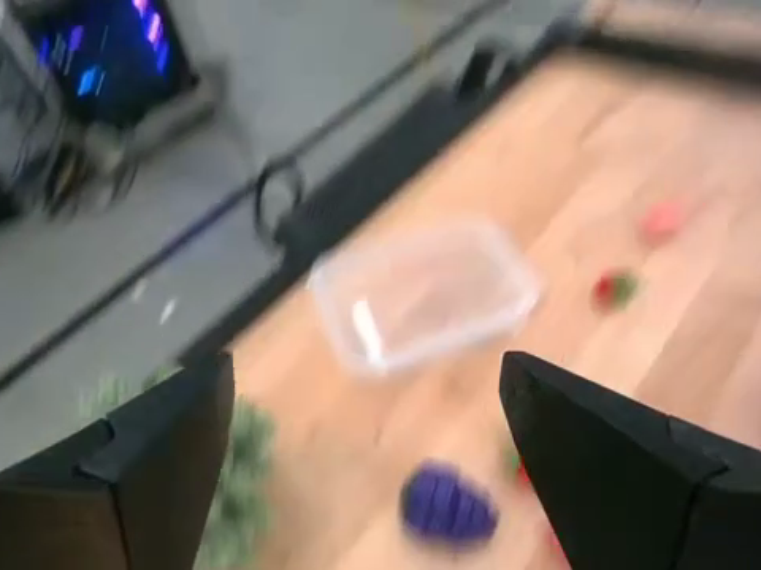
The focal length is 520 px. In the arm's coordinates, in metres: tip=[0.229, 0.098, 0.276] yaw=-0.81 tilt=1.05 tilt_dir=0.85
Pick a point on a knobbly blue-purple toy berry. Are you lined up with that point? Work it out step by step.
Knobbly blue-purple toy berry: pixel (446, 509)
Spot straight below the gripper: below the picture
Gap right in the picture ≈ 0.029 m
Gap up in the picture ≈ 0.046 m
Picture right, in the arm's axes = (cos(yaw), sin(yaw)) = (cos(-0.81), sin(-0.81)) = (0.689, -0.724)
Picture up, in the arm's axes = (-sin(yaw), cos(yaw)) = (0.724, 0.689)
Move = gap right × picture right + gap up × picture up = 0.029 × (0.689, -0.724) + 0.046 × (0.724, 0.689) = (0.053, 0.011) m
Goal = tip + move = (0.229, 0.098) + (0.053, 0.011) = (0.282, 0.109) m
Distance to move = √(0.053² + 0.011²) = 0.054 m
Lined up (within 0.02 m)? 0.054 ≥ 0.02, so no
